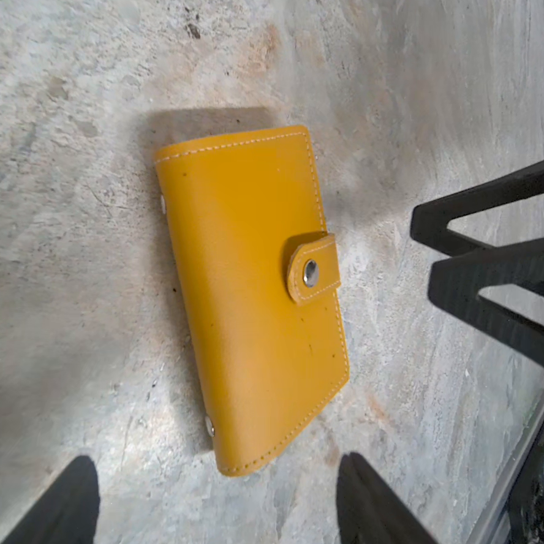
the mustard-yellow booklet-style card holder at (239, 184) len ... 10.5 centimeters.
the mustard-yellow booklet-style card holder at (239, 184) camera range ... 13.9 centimeters.
